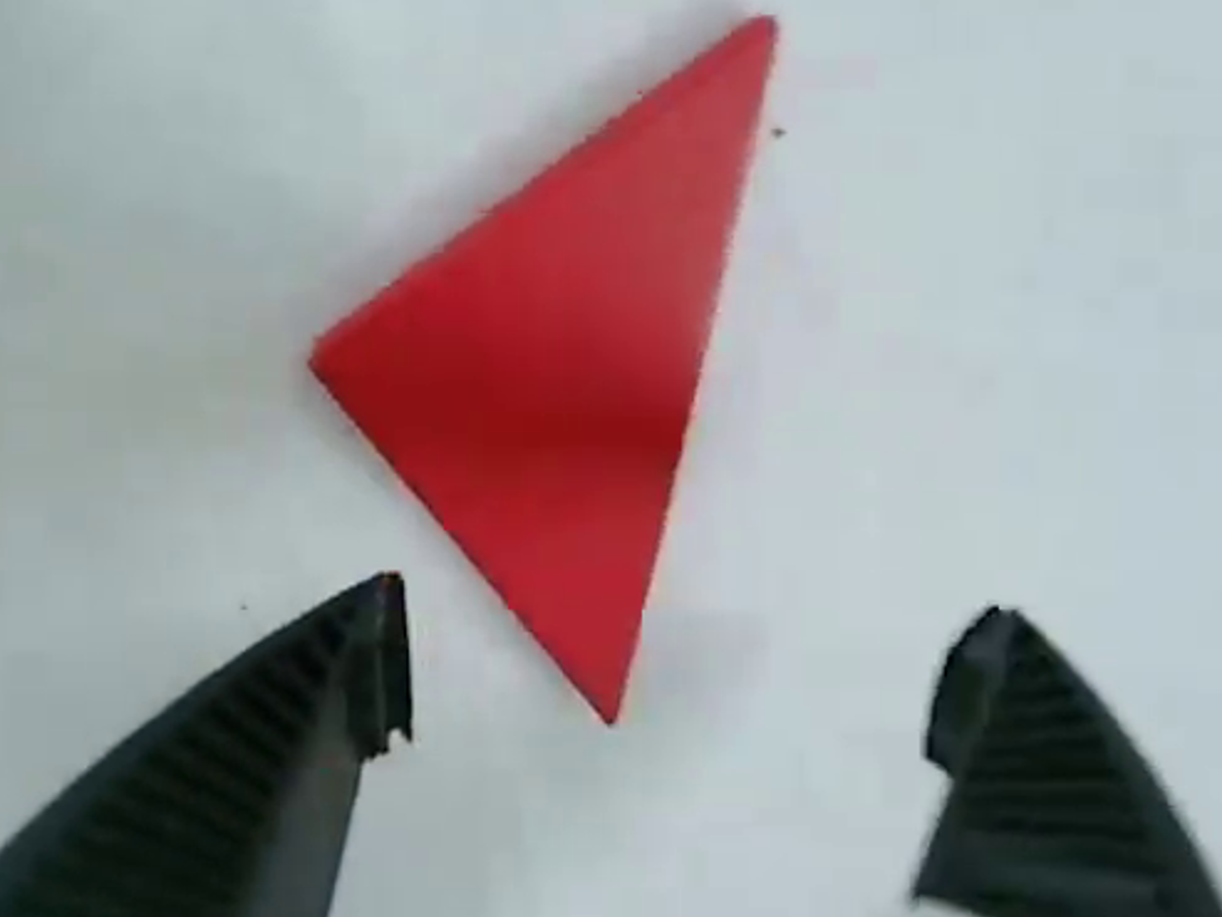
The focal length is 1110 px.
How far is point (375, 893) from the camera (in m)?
0.18
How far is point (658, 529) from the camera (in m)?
0.15
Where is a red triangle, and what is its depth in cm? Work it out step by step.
Location: (563, 387)
Edge pixels: (374, 295), (699, 373)
Apparent size = sqrt((699 - 374)**2 + (373 - 295)**2) = 334 px
Real size ~ 4.2 cm
Depth = focal length * real size / apparent size = 1110 * 4.2 / 334 = 14.0 cm
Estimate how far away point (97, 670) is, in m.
0.17
